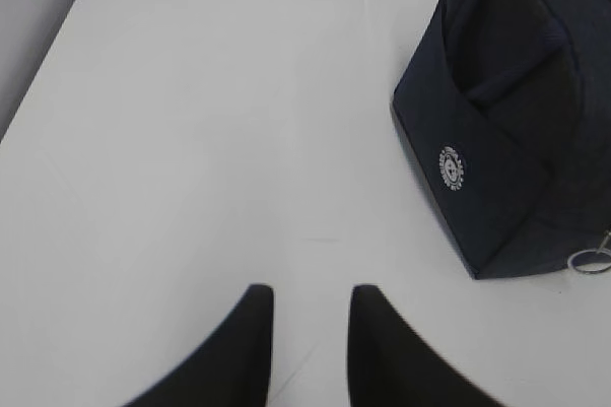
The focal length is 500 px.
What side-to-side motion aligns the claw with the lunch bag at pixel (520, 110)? 0.131 metres right
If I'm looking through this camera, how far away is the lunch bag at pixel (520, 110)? 0.311 metres
